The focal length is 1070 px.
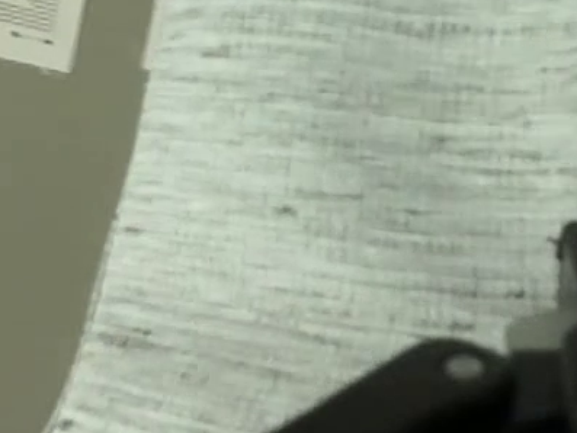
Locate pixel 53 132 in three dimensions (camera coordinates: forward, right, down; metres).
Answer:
(1.605, -0.340, -0.124)

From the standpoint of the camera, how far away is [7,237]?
164.2cm

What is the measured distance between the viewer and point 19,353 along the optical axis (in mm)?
1696

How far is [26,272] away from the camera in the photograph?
5.439ft

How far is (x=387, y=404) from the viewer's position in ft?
0.37

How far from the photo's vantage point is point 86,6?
1564 millimetres

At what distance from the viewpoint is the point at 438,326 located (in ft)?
0.57

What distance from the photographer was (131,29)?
5.166 ft

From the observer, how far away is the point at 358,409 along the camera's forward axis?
0.374 feet

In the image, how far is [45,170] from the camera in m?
1.62
